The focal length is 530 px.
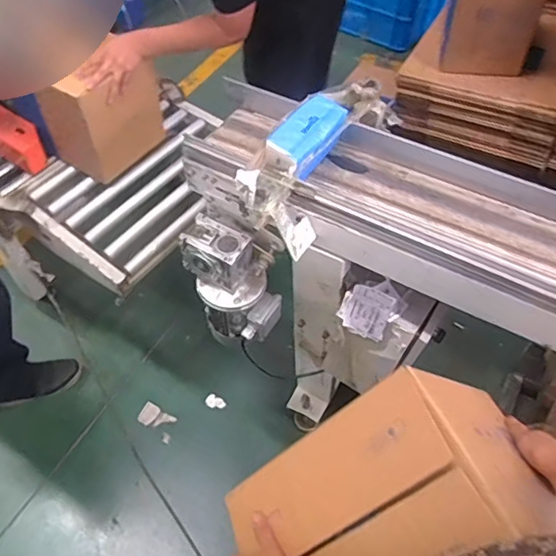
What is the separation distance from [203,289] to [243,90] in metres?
0.391

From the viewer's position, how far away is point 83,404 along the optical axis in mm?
1533

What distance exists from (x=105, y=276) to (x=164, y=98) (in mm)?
657

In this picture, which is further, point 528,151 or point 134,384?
point 528,151

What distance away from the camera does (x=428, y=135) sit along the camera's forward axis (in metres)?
1.808

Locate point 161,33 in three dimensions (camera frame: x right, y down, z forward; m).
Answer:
(-0.269, -0.563, 1.193)

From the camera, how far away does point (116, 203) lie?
1397 mm

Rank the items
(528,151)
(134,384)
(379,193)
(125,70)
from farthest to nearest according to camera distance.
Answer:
(528,151) > (134,384) > (125,70) > (379,193)

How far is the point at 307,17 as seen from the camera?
1.420m

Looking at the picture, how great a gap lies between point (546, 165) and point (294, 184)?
1.177 meters

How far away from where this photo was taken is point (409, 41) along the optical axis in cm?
263.7

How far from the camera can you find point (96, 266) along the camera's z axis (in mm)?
1238

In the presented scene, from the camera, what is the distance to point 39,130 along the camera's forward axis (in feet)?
4.545

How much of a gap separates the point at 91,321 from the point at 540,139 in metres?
1.531

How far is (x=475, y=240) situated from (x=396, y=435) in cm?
38.0

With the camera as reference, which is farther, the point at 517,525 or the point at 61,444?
the point at 61,444

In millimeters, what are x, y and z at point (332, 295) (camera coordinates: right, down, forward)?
(105, 34, 1037)

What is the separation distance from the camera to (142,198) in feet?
4.467

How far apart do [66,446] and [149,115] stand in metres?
0.955

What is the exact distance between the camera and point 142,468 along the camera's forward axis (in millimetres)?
1421

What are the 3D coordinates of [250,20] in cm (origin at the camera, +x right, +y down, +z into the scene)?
(-6.4, -57.5, 117.3)

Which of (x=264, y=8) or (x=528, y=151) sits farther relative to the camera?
(x=528, y=151)

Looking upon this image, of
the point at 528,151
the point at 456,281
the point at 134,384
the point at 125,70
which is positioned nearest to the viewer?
the point at 456,281
